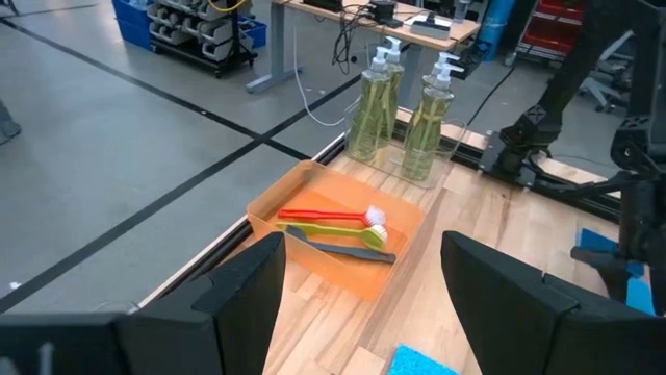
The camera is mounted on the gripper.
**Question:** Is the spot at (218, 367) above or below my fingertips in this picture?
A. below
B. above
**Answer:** A. below

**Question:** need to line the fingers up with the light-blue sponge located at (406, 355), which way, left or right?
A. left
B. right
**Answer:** B. right

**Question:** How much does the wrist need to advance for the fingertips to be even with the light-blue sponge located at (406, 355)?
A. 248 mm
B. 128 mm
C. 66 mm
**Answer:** A. 248 mm

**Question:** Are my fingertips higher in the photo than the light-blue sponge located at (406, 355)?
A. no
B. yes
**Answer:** B. yes

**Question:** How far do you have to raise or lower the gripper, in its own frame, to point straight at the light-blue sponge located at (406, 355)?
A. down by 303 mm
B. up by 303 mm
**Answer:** A. down by 303 mm

